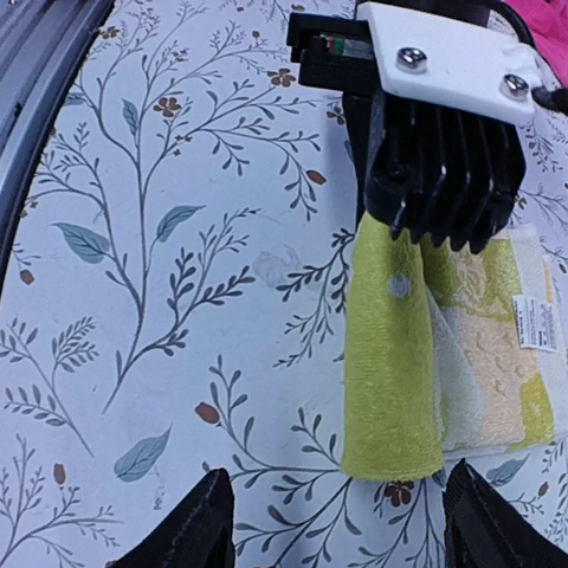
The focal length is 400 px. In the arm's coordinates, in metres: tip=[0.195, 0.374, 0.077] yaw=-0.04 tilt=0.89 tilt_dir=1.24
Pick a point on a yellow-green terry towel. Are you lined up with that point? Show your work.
Yellow-green terry towel: pixel (433, 355)
Spot straight below the gripper: (284, 471)
Offset right in the picture ~ 0.053 m
Offset up in the picture ~ 0.045 m
Picture right, in the arm's axes = (cos(yaw), sin(yaw)) = (cos(-0.04), sin(-0.04)) = (0.999, -0.040)
Picture up, in the arm's axes = (-sin(yaw), cos(yaw)) = (0.040, 0.999)
Move = offset right * picture right + offset up * picture up = 0.053 * (0.999, -0.040) + 0.045 * (0.040, 0.999) = (0.055, 0.043) m
Target = tip + move = (0.195, 0.374) + (0.055, 0.043) = (0.250, 0.417) m
Length of the move = sqrt(0.055**2 + 0.043**2) = 0.070 m
Lined up (within 0.02 m)? 0.070 >= 0.02, so no
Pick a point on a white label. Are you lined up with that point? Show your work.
White label: pixel (536, 328)
Spot straight below the gripper: (284, 471)
Offset right in the picture ~ 0.135 m
Offset up in the picture ~ 0.065 m
Picture right, in the arm's axes = (cos(yaw), sin(yaw)) = (cos(-0.04), sin(-0.04)) = (0.999, -0.040)
Picture up, in the arm's axes = (-sin(yaw), cos(yaw)) = (0.040, 0.999)
Move = offset right * picture right + offset up * picture up = 0.135 * (0.999, -0.040) + 0.065 * (0.040, 0.999) = (0.137, 0.060) m
Target = tip + move = (0.195, 0.374) + (0.137, 0.060) = (0.332, 0.434) m
Length of the move = sqrt(0.137**2 + 0.060**2) = 0.150 m
Lined up (within 0.02 m)? 0.150 >= 0.02, so no
